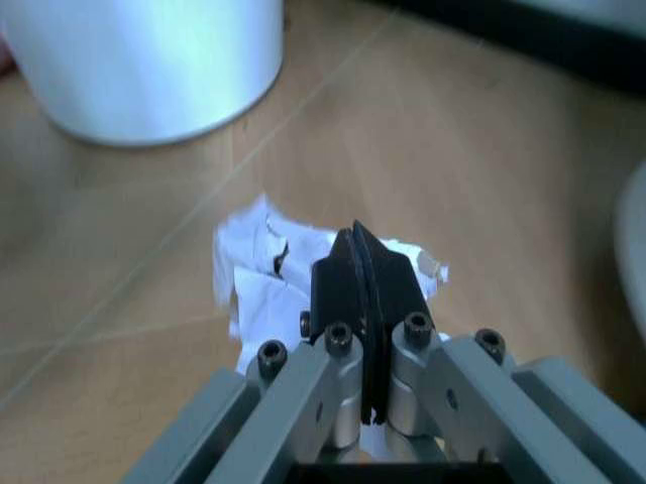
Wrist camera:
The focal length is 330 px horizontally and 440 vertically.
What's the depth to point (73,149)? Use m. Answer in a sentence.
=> It's roughly 0.394 metres from the lens.
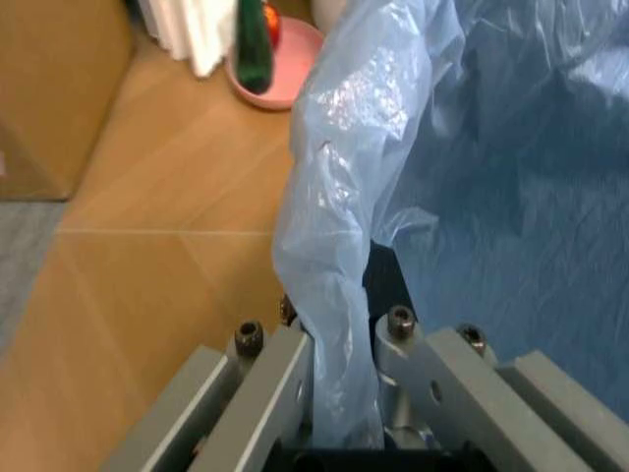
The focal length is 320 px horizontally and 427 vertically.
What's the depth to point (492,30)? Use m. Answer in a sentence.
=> It's roughly 0.156 metres from the lens.
